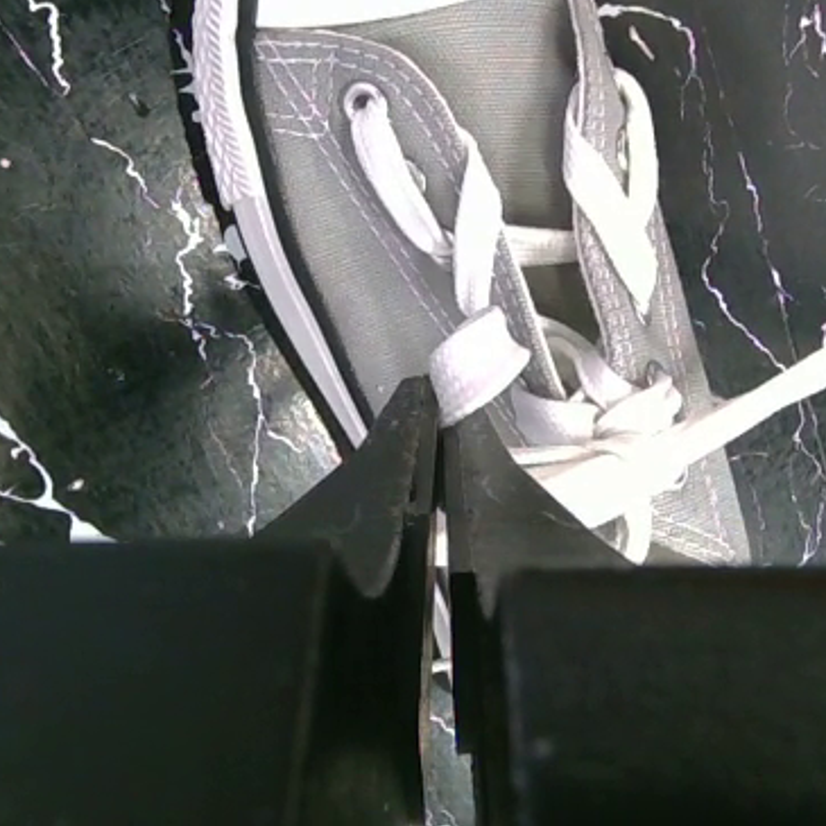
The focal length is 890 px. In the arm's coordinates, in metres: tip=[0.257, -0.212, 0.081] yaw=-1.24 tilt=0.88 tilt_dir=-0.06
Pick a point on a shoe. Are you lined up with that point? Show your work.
Shoe: pixel (433, 143)
Where the gripper would land if lowered vertically: (370, 372)
Offset right in the picture ≈ 0.006 m
Offset up in the picture ≈ 0.046 m
Picture right, in the arm's axes = (cos(yaw), sin(yaw)) = (cos(-1.24), sin(-1.24)) = (0.325, -0.946)
Picture up, in the arm's axes = (-sin(yaw), cos(yaw)) = (0.946, 0.325)
Move = offset right × picture right + offset up × picture up = 0.006 × (0.325, -0.946) + 0.046 × (0.946, 0.325) = (0.045, 0.009) m
New position = tip + move = (0.257, -0.212) + (0.045, 0.009) = (0.302, -0.203) m
Length of the move = √(0.045² + 0.009²) = 0.046 m
Lined up (within 0.02 m)? 0.046 ≥ 0.02, so no
